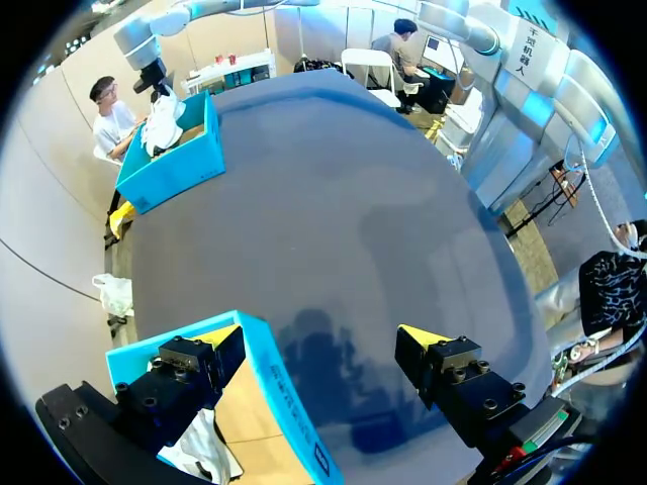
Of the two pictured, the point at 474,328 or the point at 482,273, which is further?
the point at 482,273

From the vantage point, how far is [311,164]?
52.5cm

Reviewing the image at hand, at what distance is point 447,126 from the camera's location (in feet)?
4.499

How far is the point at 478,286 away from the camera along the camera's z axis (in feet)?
1.266

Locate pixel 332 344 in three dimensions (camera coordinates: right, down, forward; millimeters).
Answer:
(19, 170, 348)

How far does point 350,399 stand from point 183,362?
346mm

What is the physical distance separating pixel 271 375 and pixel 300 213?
0.327m

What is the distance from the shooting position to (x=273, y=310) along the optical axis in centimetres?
37.2

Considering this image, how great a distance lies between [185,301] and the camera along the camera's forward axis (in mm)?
373

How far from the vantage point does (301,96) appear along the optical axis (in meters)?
0.705

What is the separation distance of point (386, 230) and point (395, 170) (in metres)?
0.196

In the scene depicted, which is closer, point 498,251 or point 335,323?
point 335,323

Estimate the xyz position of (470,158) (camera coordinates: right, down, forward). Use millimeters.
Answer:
(689, -413, 747)

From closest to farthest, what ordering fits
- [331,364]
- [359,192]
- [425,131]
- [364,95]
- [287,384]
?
[287,384], [331,364], [359,192], [364,95], [425,131]

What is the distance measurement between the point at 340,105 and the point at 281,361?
812 mm

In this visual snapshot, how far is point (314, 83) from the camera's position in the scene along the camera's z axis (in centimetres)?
77.3

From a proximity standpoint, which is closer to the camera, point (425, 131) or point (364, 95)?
point (364, 95)

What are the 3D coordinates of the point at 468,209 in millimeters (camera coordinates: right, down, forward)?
(397, -102, 473)

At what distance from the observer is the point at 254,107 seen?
675mm

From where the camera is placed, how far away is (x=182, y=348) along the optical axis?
6.6 cm

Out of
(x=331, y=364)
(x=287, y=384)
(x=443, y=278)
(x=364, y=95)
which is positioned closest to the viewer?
(x=287, y=384)

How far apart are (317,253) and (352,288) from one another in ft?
0.316

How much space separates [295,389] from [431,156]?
0.698m
